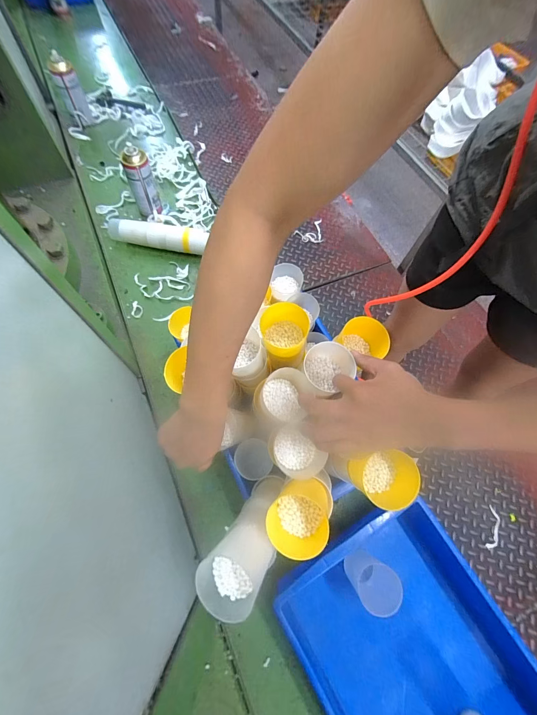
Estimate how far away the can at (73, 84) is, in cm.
91.3
